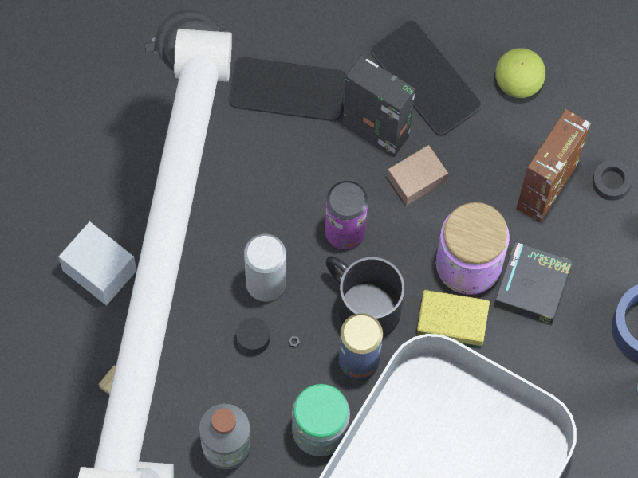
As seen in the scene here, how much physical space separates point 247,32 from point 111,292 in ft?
1.377

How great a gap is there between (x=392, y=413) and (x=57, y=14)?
0.721 metres

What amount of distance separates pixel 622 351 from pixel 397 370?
0.296m

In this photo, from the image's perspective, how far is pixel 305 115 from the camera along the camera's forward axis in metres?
3.337

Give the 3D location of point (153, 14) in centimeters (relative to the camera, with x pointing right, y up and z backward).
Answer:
(-22.7, 30.7, -338.9)

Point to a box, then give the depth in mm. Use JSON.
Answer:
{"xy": [533, 283], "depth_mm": 3247}

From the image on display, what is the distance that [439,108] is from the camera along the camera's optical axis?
3.342m

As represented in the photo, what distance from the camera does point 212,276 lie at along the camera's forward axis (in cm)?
327.4

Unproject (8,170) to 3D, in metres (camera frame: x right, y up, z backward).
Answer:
(-0.416, 0.091, -3.317)

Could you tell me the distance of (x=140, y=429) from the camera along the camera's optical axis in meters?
2.560

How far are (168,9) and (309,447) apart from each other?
0.656 meters

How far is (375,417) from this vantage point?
321.4cm

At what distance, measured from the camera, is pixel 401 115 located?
319.6 cm

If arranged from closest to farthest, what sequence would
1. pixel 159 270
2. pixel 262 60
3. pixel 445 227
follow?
pixel 159 270, pixel 445 227, pixel 262 60

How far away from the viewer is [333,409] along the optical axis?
3.108m

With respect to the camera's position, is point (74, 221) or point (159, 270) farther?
point (74, 221)

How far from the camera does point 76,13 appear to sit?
3388 millimetres

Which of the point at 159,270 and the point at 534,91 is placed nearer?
the point at 159,270
